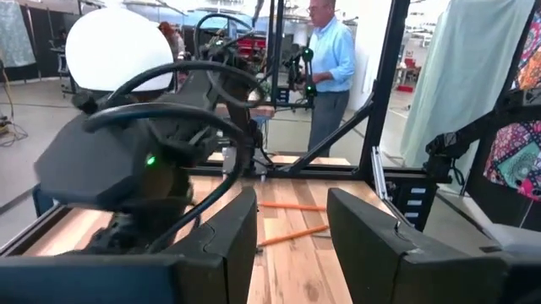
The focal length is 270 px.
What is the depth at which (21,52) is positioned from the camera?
14.926ft

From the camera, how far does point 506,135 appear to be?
2.078 m

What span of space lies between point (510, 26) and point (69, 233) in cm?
316.9

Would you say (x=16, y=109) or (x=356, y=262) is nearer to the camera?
(x=356, y=262)

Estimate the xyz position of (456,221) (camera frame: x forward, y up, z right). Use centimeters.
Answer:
(234.9, -58.3, 159.9)

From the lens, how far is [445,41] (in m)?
2.509

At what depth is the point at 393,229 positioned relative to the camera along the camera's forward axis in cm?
7.1

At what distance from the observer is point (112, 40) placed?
520mm

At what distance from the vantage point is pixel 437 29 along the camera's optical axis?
2.581 metres

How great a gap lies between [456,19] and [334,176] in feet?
8.165

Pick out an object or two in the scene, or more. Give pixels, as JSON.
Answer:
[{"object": "person", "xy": [328, 68]}]

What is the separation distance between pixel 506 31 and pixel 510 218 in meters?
1.533

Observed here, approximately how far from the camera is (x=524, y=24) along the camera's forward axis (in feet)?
6.903

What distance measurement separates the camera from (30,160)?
274.1 cm

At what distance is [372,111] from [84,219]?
2.411ft

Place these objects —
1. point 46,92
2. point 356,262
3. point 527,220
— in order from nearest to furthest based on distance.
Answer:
point 356,262
point 527,220
point 46,92

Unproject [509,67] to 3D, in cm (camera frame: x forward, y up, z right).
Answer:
(223.8, 71.4, 195.9)

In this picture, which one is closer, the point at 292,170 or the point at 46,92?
the point at 292,170
